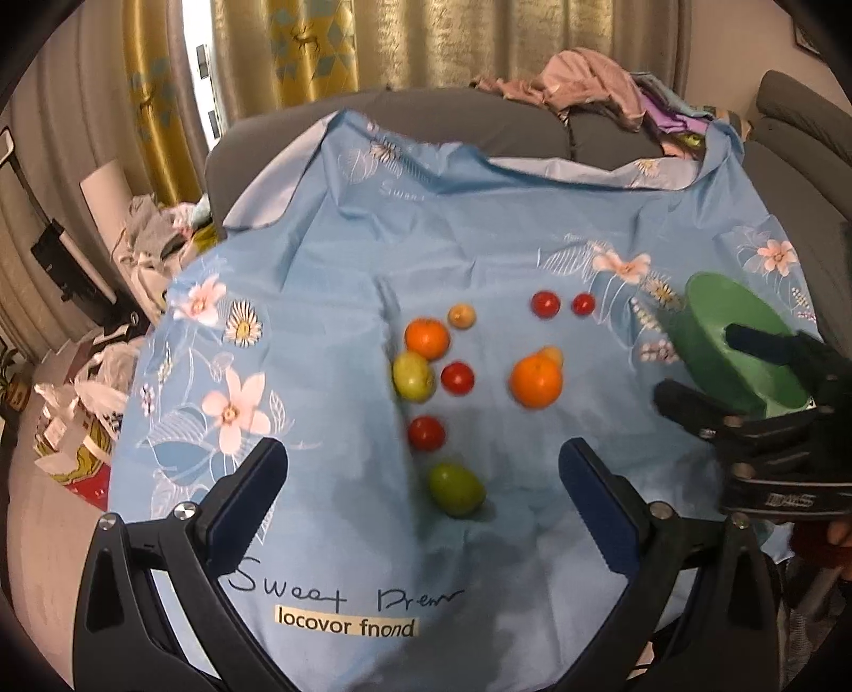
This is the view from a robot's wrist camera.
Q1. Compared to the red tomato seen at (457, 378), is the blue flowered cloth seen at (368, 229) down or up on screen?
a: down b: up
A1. b

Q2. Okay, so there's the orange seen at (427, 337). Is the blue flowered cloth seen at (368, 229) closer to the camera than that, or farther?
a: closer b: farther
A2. b

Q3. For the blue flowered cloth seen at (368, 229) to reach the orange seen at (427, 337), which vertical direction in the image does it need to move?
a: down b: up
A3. a

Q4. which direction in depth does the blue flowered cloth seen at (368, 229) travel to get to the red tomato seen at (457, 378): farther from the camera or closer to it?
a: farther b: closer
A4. b

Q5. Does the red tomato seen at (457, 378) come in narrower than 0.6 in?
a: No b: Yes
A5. a

